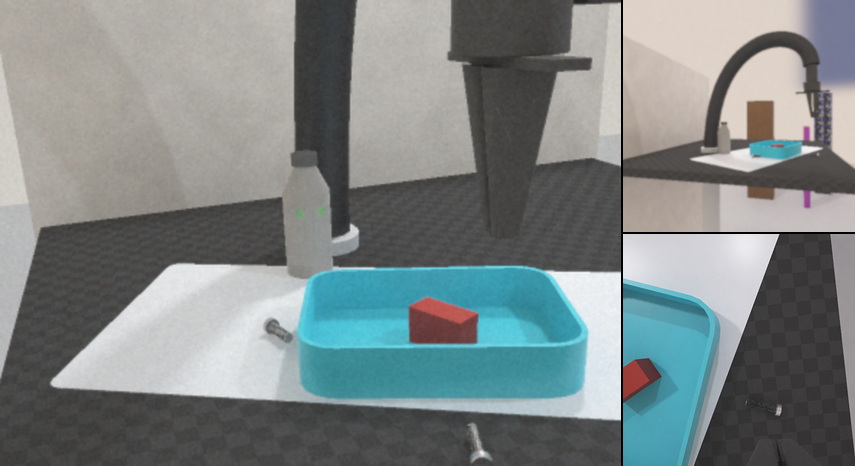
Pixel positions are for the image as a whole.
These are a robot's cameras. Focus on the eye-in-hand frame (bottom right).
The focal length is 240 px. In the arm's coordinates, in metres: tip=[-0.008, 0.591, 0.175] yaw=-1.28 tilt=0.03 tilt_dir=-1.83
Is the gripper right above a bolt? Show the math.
Bolt: at (766, 406)
Where the gripper would land: (762, 394)
Offset right in the image ≈ 0.004 m
Offset up in the image ≈ -0.013 m
Image right, in the arm's axes = (cos(yaw), sin(yaw)) = (cos(-1.28), sin(-1.28)) = (0.287, -0.958)
Image up, in the arm's axes = (-sin(yaw), cos(yaw)) = (0.958, 0.287)
Move = offset right * image right + offset up * image up = 0.004 * (0.287, -0.958) + (-0.013) * (0.958, 0.287) = (-0.011, -0.008) m
New position = tip + move = (-0.008, 0.591) + (-0.011, -0.008) = (-0.019, 0.583) m
Distance to move = sqrt((-0.011)^2 + (-0.008)^2) = 0.014 m
Lined up (within 0.02 m)? 0.014 < 0.02, so yes
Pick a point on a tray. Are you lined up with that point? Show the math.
Tray: at (675, 357)
Where the gripper would land: (762, 394)
Offset right in the image ≈ -0.104 m
Offset up in the image ≈ 0.048 m
Image right, in the arm's axes = (cos(yaw), sin(yaw)) = (cos(-1.28), sin(-1.28)) = (0.287, -0.958)
Image up, in the arm's axes = (-sin(yaw), cos(yaw)) = (0.958, 0.287)
Move = offset right * image right + offset up * image up = -0.104 * (0.287, -0.958) + 0.048 * (0.958, 0.287) = (0.016, 0.113) m
New position = tip + move = (-0.008, 0.591) + (0.016, 0.113) = (0.008, 0.704) m
Distance to move = sqrt(0.016^2 + 0.113^2) = 0.114 m
Lined up (within 0.02 m)? 0.114 >= 0.02, so no
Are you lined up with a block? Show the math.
Block: at (627, 382)
Where the gripper would land: (762, 394)
Offset right in the image ≈ -0.143 m
Offset up in the image ≈ 0.024 m
Image right, in the arm's axes = (cos(yaw), sin(yaw)) = (cos(-1.28), sin(-1.28)) = (0.287, -0.958)
Image up, in the arm's axes = (-sin(yaw), cos(yaw)) = (0.958, 0.287)
Move = offset right * image right + offset up * image up = -0.143 * (0.287, -0.958) + 0.024 * (0.958, 0.287) = (-0.018, 0.144) m
New position = tip + move = (-0.008, 0.591) + (-0.018, 0.144) = (-0.026, 0.735) m
Distance to move = sqrt((-0.018)^2 + 0.144^2) = 0.145 m
Lined up (within 0.02 m)? 0.145 >= 0.02, so no
